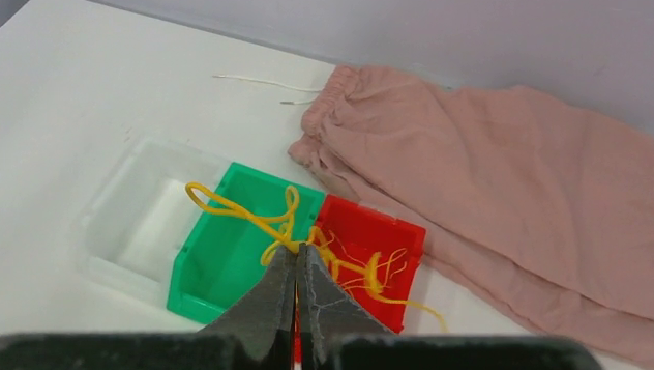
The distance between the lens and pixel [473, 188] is 60.2 cm.
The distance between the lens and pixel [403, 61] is 73.3 cm.
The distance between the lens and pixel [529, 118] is 65.3 cm.
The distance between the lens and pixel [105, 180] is 59.6 cm.
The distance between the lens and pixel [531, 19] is 62.4 cm.
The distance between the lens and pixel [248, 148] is 64.3 cm.
